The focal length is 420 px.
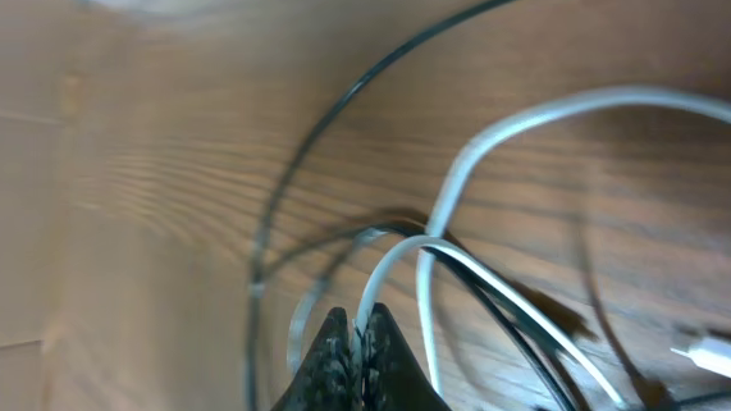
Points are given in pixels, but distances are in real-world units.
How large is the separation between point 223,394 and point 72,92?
0.637 metres

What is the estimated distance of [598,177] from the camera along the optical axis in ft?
0.513

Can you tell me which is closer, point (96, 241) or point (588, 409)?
point (588, 409)

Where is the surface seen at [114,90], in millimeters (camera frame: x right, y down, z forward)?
(-335, -154, 534)

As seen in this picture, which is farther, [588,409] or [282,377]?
[282,377]

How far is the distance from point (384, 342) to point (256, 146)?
0.835 ft

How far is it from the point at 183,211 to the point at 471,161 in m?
0.291

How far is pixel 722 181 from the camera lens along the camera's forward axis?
0.438 ft

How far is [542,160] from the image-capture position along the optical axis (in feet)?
0.558

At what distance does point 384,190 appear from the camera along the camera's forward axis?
223mm

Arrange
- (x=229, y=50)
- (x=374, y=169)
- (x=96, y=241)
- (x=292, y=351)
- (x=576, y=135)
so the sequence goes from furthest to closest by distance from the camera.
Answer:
(x=96, y=241) → (x=229, y=50) → (x=292, y=351) → (x=374, y=169) → (x=576, y=135)

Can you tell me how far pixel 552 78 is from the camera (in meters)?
0.168

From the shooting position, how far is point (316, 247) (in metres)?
0.258

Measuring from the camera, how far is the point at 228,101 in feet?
1.097

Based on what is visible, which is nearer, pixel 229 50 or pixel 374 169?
pixel 374 169

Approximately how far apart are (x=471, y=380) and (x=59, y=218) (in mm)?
781

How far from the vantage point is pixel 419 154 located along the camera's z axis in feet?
0.687

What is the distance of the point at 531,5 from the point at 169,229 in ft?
1.194

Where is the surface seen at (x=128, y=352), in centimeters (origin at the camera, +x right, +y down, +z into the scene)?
(-27.1, 16.9, 46.4)

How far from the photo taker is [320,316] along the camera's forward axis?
0.253 m

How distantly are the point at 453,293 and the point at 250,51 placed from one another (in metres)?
0.238

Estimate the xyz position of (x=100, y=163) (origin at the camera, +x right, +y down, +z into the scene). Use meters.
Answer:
(-0.370, -0.059, 0.561)

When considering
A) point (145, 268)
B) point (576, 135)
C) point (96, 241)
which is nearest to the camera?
point (576, 135)
